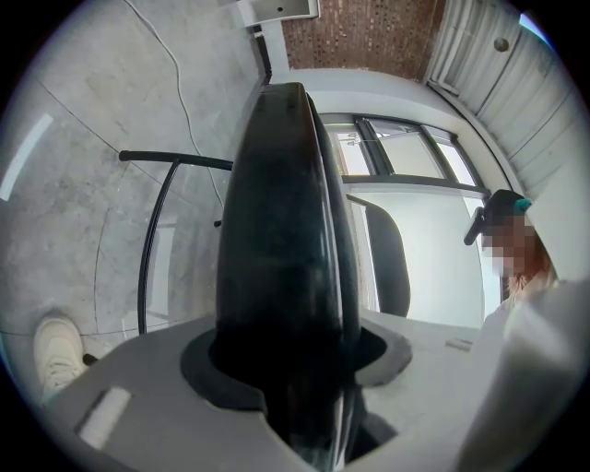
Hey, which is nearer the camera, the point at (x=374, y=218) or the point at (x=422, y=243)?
point at (x=374, y=218)
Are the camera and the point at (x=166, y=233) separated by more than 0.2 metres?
Yes.
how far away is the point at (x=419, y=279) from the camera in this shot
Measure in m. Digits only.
0.753
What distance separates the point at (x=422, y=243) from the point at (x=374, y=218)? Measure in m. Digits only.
0.769
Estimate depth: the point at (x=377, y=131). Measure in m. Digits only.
1.212
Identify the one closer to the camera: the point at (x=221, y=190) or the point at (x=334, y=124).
point at (x=221, y=190)
